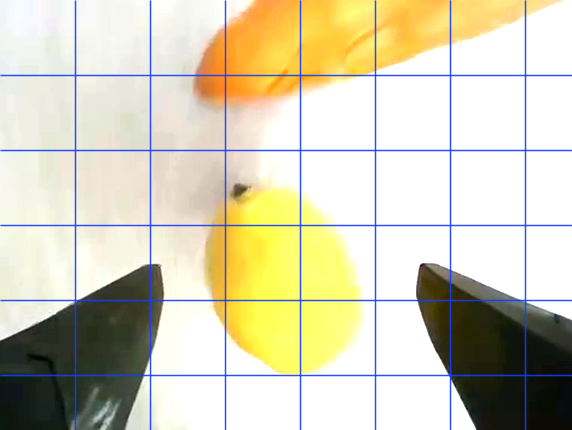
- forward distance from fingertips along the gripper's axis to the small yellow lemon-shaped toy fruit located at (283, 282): 11 mm.
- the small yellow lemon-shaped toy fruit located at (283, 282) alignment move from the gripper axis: Left 1 mm and down 6 mm.
